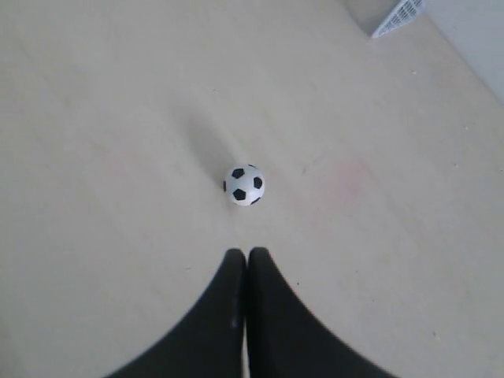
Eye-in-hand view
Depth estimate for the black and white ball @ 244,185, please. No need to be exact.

The camera is 31 centimetres from the black and white ball @ 244,185.

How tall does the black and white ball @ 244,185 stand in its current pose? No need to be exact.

I'd say 3 centimetres.

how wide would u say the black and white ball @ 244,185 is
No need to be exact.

The black and white ball @ 244,185: about 3 centimetres.

